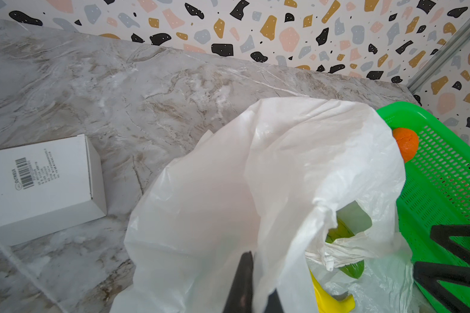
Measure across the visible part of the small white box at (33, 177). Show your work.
Physical span ≈ 10.1 cm
Endpoints: (28, 144), (43, 235)
Span in pixels = √((43 − 28)² + (235 − 144)²) = 92 px
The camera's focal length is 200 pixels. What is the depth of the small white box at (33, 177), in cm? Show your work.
Depth = focal length × physical span / span in pixels = 200 × 10.1 / 92 = 22.0 cm
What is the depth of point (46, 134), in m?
0.297
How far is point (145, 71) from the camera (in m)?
0.413
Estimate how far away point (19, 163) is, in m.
0.222
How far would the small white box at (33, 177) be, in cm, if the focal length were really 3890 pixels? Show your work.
Depth = focal length × physical span / span in pixels = 3890 × 10.1 / 92 = 427.1 cm
